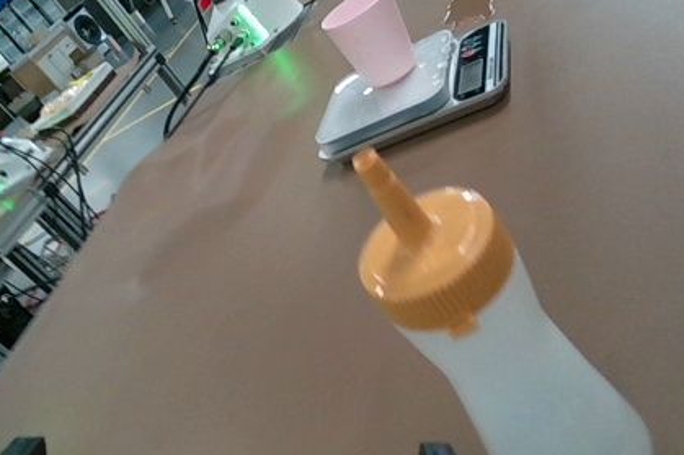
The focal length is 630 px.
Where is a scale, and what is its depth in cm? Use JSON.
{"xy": [459, 79], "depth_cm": 60.6}
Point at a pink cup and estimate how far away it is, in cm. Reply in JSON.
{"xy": [364, 25], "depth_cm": 60.3}
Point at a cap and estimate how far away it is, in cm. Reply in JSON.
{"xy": [436, 261], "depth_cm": 20.7}
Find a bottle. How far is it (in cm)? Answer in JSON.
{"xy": [567, 446], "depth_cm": 25.6}
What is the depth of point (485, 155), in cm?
52.7
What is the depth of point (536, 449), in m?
0.257
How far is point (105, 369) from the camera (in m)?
0.648
